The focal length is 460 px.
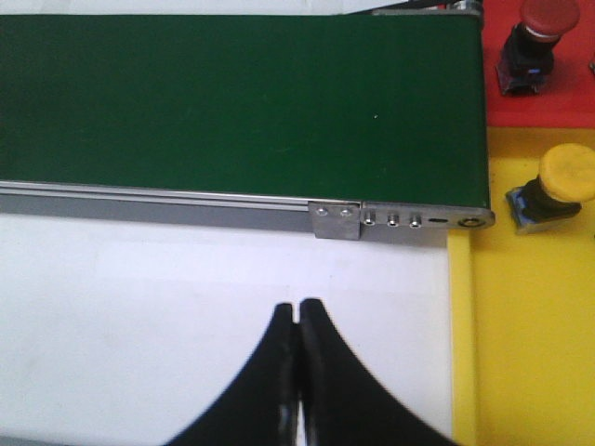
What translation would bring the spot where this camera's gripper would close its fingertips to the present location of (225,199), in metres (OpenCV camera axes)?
(-0.049, -0.041, 0.186)

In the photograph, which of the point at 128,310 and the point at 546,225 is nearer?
the point at 546,225

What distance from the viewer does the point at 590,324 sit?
308 mm

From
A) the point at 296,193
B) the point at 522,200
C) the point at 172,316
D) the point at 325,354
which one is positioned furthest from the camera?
the point at 172,316

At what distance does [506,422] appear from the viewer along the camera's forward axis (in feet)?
0.96

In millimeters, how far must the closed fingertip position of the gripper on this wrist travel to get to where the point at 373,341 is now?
221

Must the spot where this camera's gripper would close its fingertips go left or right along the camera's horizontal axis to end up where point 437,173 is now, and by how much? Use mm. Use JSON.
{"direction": "right", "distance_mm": 87}

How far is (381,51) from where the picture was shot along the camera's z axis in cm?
32.8

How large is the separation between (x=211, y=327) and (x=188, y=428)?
28.4 cm

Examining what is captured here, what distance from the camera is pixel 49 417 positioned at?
1.079 ft

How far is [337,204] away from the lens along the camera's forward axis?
29.0 centimetres

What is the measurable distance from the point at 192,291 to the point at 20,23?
259 mm

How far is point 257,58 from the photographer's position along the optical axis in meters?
0.34

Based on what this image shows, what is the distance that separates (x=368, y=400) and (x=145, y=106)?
306 mm

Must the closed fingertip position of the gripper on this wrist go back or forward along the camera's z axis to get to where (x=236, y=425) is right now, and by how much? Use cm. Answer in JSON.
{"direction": "back", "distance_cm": 5.1}

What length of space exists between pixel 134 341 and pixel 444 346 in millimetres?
224

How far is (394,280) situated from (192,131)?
18.0 centimetres

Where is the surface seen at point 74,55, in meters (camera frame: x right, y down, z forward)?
(-0.170, -0.121, 0.357)

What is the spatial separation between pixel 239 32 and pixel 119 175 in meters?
0.14

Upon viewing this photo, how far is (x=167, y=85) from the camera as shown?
0.34 metres

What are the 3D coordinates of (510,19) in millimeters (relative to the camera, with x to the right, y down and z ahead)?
(191, -171, 408)

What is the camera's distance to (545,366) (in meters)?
0.30

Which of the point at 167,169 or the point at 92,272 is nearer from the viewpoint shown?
the point at 167,169

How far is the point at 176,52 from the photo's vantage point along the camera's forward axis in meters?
0.35

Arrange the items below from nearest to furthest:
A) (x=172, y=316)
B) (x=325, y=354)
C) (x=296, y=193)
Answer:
(x=325, y=354), (x=296, y=193), (x=172, y=316)

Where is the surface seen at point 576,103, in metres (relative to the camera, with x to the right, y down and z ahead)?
(0.225, -0.087, 0.369)
